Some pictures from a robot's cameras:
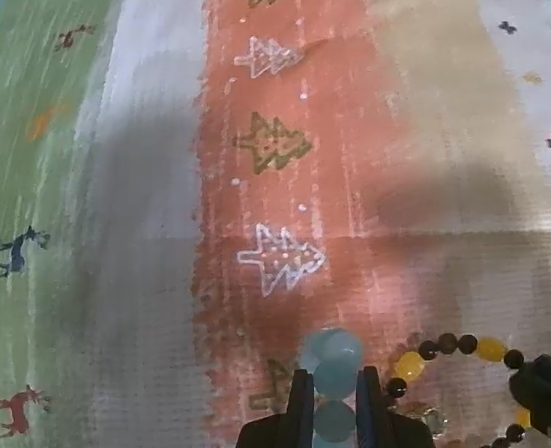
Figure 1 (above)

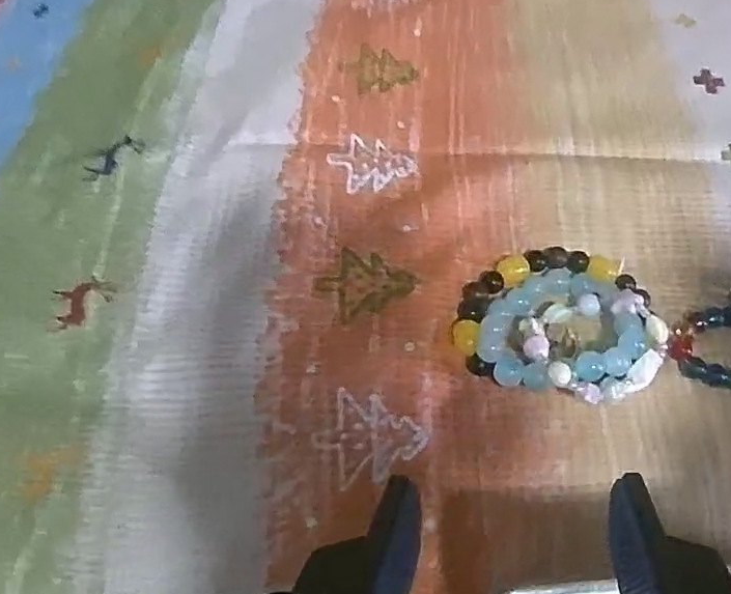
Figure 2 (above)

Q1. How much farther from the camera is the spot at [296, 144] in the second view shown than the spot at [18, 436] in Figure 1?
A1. 128mm

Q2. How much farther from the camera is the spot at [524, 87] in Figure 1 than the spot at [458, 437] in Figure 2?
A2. 53mm

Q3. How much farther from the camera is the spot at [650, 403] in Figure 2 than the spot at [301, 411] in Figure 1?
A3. 138mm

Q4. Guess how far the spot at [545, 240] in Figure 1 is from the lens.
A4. 237mm

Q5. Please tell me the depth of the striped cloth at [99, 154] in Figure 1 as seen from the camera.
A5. 247mm

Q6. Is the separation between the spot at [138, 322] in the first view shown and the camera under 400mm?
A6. yes

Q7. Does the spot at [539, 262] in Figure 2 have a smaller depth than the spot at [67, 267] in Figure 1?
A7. no

